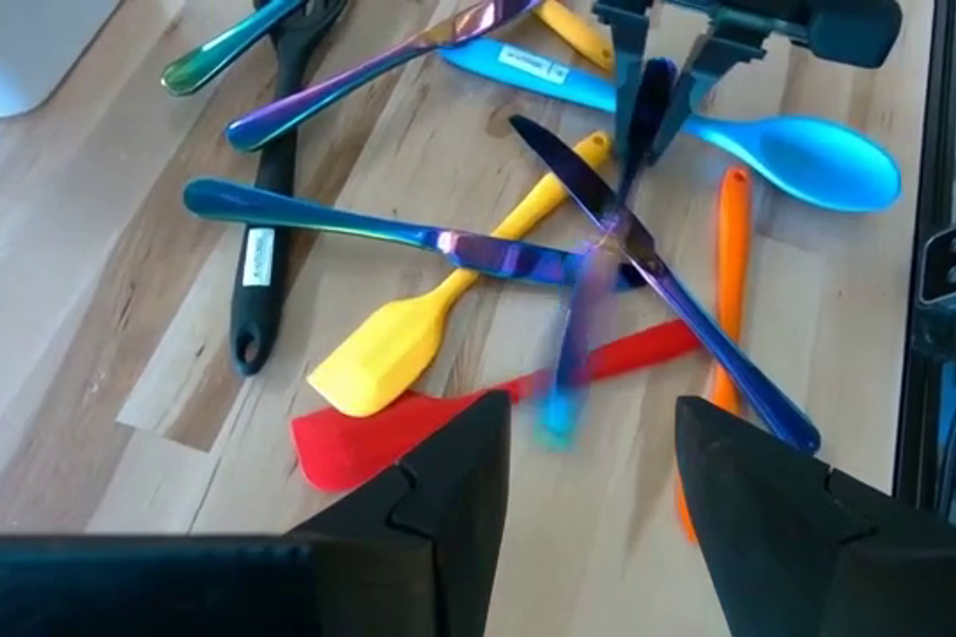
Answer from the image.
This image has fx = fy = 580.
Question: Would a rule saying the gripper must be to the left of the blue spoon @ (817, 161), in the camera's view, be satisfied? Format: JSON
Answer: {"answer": "yes"}

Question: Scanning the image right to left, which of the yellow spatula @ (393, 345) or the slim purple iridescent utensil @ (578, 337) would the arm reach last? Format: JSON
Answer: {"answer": "the yellow spatula"}

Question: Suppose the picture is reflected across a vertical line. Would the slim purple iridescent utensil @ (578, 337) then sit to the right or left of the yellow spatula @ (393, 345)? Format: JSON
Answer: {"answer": "left"}

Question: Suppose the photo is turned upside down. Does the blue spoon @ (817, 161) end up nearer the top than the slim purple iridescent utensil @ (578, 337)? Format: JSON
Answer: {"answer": "no"}

